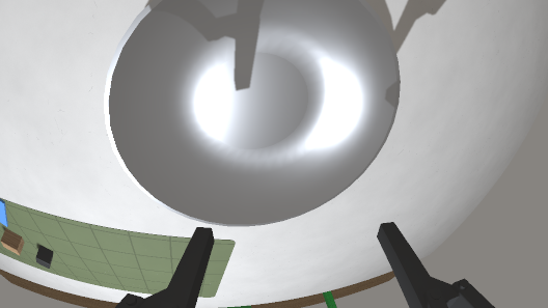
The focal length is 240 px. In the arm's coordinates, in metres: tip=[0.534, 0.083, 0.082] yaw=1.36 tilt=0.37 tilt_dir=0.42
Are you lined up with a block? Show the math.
Block: at (44, 256)
Going straight down, the gripper lands at: (263, 130)
Gap right in the image: about -0.366 m
Gap up in the image: about -0.167 m
Image right, in the arm's axes = (cos(yaw), sin(yaw)) = (cos(1.36), sin(1.36)) = (0.209, 0.978)
Image up, in the arm's axes = (-sin(yaw), cos(yaw)) = (-0.978, 0.209)
Move = gap right * image right + gap up * image up = -0.366 * (0.209, 0.978) + (-0.167) * (-0.978, 0.209) = (0.087, -0.393) m
New position = tip + move = (0.534, 0.083) + (0.087, -0.393) = (0.621, -0.310) m
Length of the move = sqrt(0.087^2 + (-0.393)^2) = 0.403 m
Lined up (within 0.02 m)? 0.403 >= 0.02, so no
